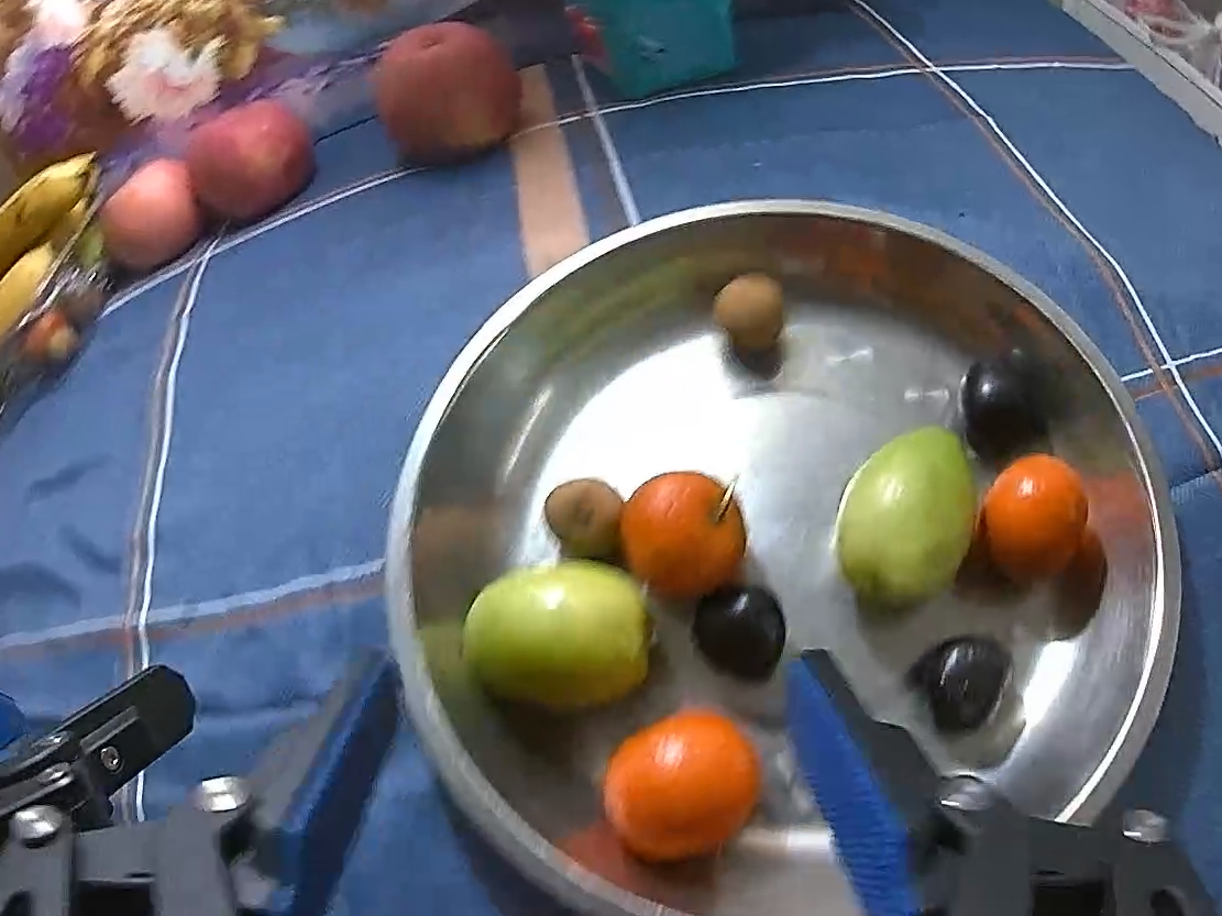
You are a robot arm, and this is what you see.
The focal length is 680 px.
Hey, how wide's the green fruit at (x=562, y=635)?
1) 2.4 centimeters
2) 5.0 centimeters
3) 1.2 centimeters

2) 5.0 centimeters

Please tell me the depth of the green fruit at (x=562, y=635) as seen from the camera.
1) 16.6 centimeters
2) 8.3 centimeters

1) 16.6 centimeters

